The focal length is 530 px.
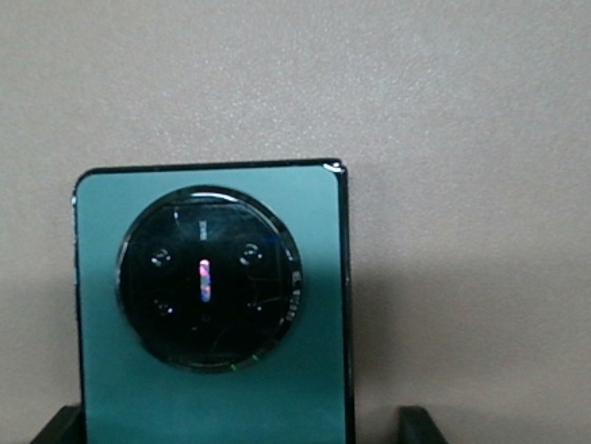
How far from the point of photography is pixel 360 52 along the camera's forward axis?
14.1 cm

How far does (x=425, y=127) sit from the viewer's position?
141 millimetres

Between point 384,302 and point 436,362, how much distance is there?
0.021m

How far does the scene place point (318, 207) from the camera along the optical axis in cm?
13.0

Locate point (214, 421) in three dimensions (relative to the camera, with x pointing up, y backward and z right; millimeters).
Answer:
(-50, -131, -20)

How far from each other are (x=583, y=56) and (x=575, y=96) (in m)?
0.011

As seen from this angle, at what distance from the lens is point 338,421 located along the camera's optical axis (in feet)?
0.429

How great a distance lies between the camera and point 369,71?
0.141 meters

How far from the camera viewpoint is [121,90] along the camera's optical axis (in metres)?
0.143

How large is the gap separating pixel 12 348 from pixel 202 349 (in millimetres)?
60

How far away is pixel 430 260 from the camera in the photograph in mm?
142

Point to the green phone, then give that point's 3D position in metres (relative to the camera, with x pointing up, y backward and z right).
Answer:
[215, 352], at (-0.032, -0.129, -0.020)

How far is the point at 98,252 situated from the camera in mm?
130

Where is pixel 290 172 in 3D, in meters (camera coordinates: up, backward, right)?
(0.012, -0.129, -0.001)

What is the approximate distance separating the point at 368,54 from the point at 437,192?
0.136 feet
